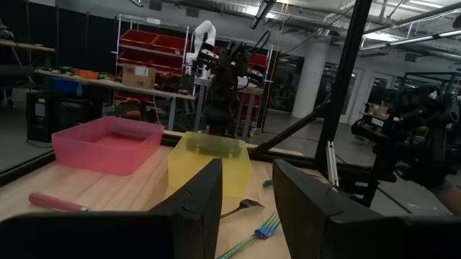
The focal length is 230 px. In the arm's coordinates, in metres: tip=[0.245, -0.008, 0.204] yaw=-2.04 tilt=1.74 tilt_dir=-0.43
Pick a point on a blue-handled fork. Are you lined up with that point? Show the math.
Blue-handled fork: at (264, 232)
Where the gripper would land if it went straight down: below the picture
Error right in the picture ≈ 0.086 m
Error up in the picture ≈ 0.267 m
Picture right, in the arm's axes = (cos(yaw), sin(yaw)) = (cos(-2.04), sin(-2.04)) = (-0.452, -0.892)
Picture up, in the arm's axes = (-sin(yaw), cos(yaw)) = (0.892, -0.452)
Move = error right × picture right + error up × picture up = 0.086 × (-0.452, -0.892) + 0.267 × (0.892, -0.452) = (0.199, -0.197) m
New position = tip + move = (0.245, -0.008) + (0.199, -0.197) = (0.444, -0.205) m
Length of the move = √(0.199² + (-0.197)²) = 0.280 m
Lined up (within 0.02 m)? 0.280 ≥ 0.02, so no
